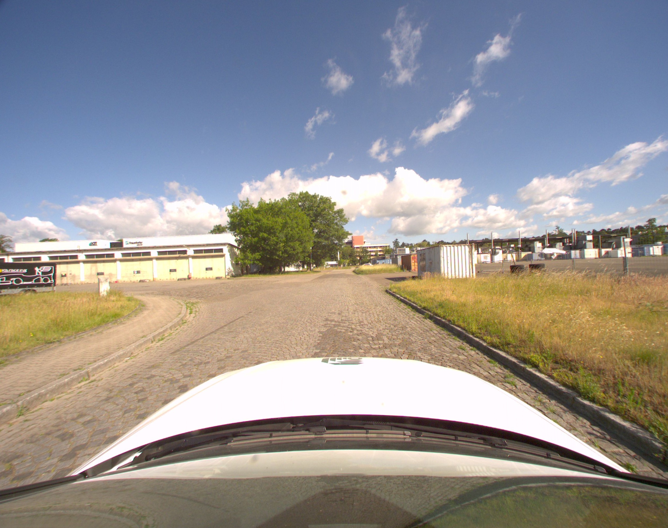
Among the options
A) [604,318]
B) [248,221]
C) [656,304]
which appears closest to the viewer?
[604,318]

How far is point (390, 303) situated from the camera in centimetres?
1006

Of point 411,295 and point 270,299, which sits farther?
point 270,299

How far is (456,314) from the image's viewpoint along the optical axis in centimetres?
623

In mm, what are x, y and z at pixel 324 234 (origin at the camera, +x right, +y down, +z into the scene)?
(-3100, -5868, 53323)

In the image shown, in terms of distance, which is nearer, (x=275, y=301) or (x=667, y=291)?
(x=667, y=291)

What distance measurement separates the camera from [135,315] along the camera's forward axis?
8657 millimetres

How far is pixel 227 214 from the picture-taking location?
41281 millimetres

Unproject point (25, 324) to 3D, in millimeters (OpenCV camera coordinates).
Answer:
(-7579, 1479, 6054)

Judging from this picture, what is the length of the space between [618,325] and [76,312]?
12.5 meters

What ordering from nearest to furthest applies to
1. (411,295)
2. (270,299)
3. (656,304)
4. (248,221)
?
(656,304) → (411,295) → (270,299) → (248,221)

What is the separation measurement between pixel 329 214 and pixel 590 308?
2103 inches

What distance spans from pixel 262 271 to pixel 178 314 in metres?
41.2

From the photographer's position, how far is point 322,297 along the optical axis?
38.9 ft

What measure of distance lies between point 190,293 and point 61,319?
11.9 m

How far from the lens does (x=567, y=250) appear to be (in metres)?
72.4

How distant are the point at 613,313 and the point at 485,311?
209 cm

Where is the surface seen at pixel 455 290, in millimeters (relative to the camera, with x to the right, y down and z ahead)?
(4237, 1013, 9085)

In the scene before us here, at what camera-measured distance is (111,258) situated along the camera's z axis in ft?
135

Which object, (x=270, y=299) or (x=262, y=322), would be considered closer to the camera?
(x=262, y=322)

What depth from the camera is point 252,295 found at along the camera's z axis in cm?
1460

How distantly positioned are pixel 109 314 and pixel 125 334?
2428 mm

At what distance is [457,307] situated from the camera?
6.78 m
